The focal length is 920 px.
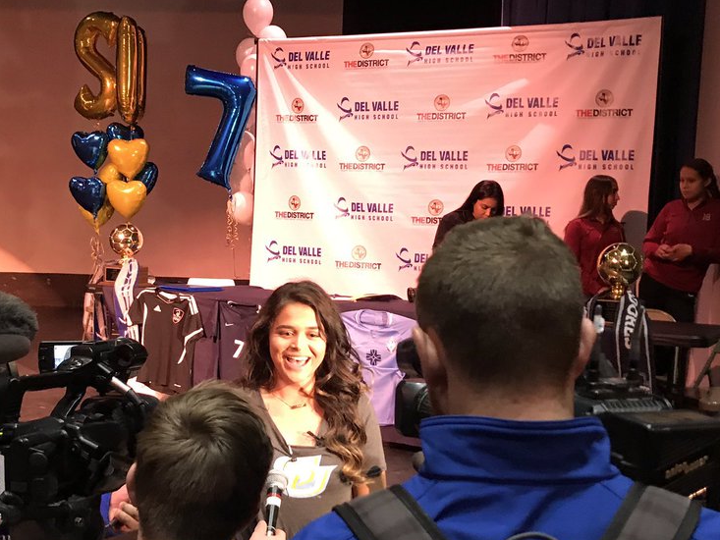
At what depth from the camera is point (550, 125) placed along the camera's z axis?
16.7 feet

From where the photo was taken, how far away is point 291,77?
5.69 meters

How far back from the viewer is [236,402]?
1115 millimetres

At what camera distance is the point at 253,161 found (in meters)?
5.79

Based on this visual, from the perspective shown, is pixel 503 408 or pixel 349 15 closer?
pixel 503 408

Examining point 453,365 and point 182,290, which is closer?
point 453,365

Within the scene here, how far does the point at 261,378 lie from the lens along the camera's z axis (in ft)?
7.20

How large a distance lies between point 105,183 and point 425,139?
201 cm

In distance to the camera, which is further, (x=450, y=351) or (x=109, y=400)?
(x=109, y=400)

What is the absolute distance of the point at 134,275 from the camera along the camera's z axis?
17.6ft

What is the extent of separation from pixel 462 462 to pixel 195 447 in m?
0.42

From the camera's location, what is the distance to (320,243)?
218 inches

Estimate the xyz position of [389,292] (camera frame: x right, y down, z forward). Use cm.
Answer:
(17, 13, 539)

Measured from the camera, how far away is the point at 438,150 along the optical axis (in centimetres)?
533

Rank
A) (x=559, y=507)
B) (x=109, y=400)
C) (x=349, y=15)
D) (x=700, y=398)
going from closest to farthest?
(x=559, y=507)
(x=109, y=400)
(x=700, y=398)
(x=349, y=15)

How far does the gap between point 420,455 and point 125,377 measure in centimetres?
72

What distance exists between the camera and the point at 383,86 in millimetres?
5461

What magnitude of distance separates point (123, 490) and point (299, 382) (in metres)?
0.68

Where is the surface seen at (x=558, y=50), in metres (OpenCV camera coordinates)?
(1.06, -1.17, 5.07)

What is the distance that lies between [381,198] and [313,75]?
2.88 feet

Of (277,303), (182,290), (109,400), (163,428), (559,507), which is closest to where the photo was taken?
(559,507)

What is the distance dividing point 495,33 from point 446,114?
0.50m

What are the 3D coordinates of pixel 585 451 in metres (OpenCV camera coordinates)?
(0.17, 0.14, 0.70)
